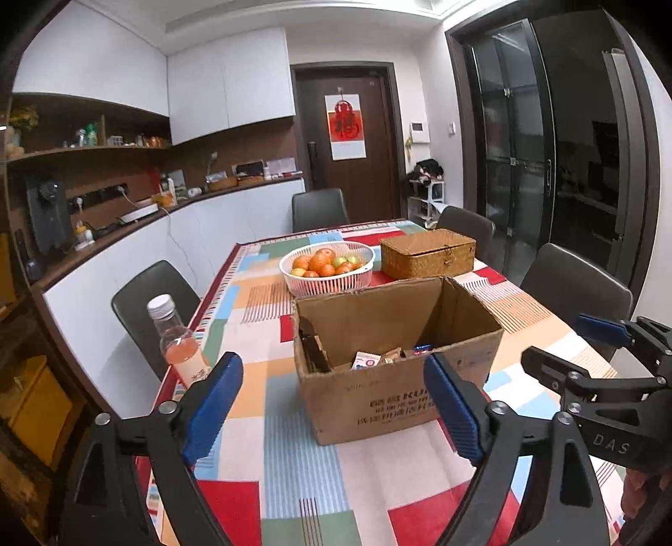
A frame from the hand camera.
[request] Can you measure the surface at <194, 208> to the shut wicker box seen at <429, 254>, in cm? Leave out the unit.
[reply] 187.9
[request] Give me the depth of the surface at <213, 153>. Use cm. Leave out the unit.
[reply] 190.4
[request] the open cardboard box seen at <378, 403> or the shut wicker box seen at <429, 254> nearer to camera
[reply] open cardboard box
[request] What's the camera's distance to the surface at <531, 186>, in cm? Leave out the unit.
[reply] 119.7
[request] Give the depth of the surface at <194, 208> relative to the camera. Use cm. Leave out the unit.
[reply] 180.5
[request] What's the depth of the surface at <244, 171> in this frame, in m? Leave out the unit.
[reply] 2.003
